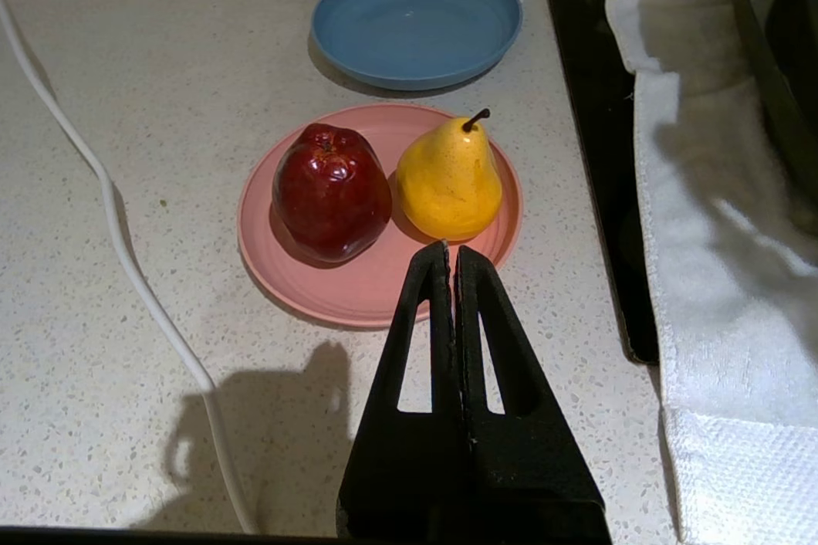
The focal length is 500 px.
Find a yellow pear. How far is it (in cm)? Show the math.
Position in the image: (448, 186)
Endpoints: (397, 188), (498, 171)
Size in the image = √((498 - 397)² + (188 - 171)²) = 102 px
True size ≈ 6.4 cm
Distance = focal length × true size / size in the image = 500 × 6.4 / 102 = 31.4 cm
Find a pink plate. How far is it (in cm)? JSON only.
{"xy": [363, 286], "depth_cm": 32.7}
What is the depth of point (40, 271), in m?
0.353
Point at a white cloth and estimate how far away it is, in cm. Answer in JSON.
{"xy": [735, 309], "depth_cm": 30.3}
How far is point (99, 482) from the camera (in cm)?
27.6
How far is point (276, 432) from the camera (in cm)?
28.6
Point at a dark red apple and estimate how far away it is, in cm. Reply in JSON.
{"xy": [329, 193], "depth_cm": 28.0}
